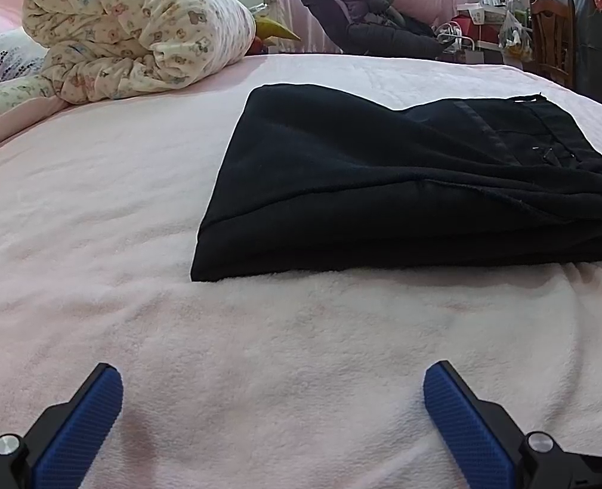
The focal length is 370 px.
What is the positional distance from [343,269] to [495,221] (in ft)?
0.243

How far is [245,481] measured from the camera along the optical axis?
8.6 centimetres

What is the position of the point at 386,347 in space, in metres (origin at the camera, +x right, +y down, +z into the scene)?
(0.031, 0.036, 0.126)

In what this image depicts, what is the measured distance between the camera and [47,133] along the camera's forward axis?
48.7 cm

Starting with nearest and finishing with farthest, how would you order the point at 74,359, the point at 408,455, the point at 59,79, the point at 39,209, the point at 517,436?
the point at 517,436 < the point at 408,455 < the point at 74,359 < the point at 39,209 < the point at 59,79

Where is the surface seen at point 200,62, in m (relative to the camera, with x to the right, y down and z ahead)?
(-0.189, -0.359, 0.638)

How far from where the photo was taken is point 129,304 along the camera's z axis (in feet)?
0.466

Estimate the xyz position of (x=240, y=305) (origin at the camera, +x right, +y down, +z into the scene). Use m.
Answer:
(-0.024, 0.024, 0.142)

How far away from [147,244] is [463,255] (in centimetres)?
16.7

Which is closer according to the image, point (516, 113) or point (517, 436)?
point (517, 436)

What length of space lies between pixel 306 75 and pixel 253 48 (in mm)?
1109

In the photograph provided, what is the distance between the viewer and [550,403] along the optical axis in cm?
9.9

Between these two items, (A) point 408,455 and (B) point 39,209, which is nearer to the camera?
(A) point 408,455

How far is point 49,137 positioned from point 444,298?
59.0 centimetres

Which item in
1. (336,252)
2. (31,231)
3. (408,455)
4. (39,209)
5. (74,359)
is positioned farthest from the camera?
(39,209)

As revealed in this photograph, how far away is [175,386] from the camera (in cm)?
11.1

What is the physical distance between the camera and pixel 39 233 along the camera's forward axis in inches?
8.38

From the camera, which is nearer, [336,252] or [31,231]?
[336,252]

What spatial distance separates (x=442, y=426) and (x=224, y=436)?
65 millimetres

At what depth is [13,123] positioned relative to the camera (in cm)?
50.8

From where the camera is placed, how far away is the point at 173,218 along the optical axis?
221mm

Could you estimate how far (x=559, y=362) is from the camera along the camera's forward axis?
0.373ft

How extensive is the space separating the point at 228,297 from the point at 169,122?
382 millimetres
